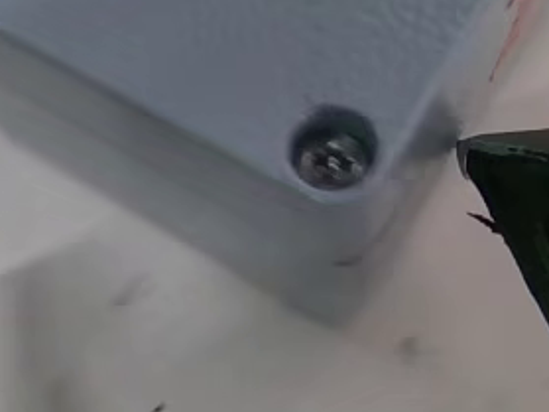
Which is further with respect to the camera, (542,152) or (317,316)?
(317,316)

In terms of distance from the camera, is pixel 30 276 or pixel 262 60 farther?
pixel 30 276

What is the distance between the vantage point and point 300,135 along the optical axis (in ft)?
0.239

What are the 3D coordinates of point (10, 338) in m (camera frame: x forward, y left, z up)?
(0.122, 0.043, -0.022)

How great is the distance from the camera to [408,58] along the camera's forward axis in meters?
0.074

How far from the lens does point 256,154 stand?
73mm

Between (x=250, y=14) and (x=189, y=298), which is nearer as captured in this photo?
(x=250, y=14)

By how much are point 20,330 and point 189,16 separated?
0.226ft

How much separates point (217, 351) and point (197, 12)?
0.062m

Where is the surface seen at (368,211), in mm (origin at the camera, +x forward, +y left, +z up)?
(80, -9, -1)

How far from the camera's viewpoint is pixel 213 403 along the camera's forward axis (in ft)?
0.394

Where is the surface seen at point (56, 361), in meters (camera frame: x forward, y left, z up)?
(0.121, 0.035, -0.025)

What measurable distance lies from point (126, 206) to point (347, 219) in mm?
58

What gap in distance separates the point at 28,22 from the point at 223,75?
0.070 ft

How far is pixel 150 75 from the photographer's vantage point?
0.075 m

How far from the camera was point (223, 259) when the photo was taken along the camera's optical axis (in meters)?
0.126

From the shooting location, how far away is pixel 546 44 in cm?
13.1

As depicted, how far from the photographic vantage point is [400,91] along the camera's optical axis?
0.241 ft

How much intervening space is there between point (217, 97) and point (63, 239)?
0.064 meters

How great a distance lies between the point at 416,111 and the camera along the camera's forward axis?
0.240ft

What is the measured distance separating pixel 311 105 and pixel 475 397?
0.061 metres
